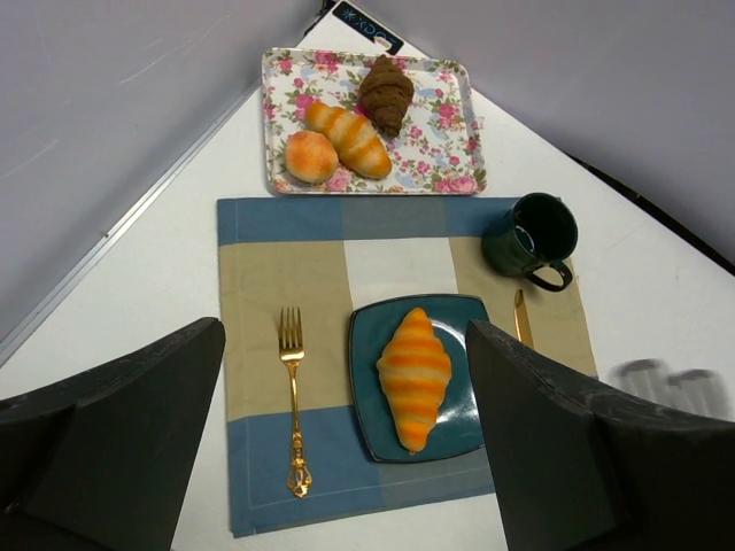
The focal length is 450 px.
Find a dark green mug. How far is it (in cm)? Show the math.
Position in the image: (532, 235)
Edges: (521, 275), (548, 196)
Size in pixels = √((548 − 521)² + (275 − 196)²) = 83 px
True size ≈ 10.3 cm
Distance = focal length × true size / size in pixels = 450 × 10.3 / 83 = 55.8 cm
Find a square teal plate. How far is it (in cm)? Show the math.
Position in the image: (455, 435)
Edges: (418, 295), (418, 462)
Size in pixels = 462 − 295 = 167 px
True size ≈ 18.8 cm
Distance = focal length × true size / size in pixels = 450 × 18.8 / 167 = 50.7 cm
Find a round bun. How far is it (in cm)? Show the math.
Position in the image: (312, 161)
Edges: (285, 157), (337, 157)
Size in pixels = 337 − 285 = 52 px
True size ≈ 6.3 cm
Distance = focal length × true size / size in pixels = 450 × 6.3 / 52 = 54.5 cm
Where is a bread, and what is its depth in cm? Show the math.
Position in the image: (415, 364)
Edges: (383, 391), (450, 368)
Size in pixels = √((450 − 383)² + (391 − 368)²) = 71 px
True size ≈ 7.8 cm
Distance = focal length × true size / size in pixels = 450 × 7.8 / 71 = 49.4 cm
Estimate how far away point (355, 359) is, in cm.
50.7
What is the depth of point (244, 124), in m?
0.577
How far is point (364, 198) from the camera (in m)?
0.579
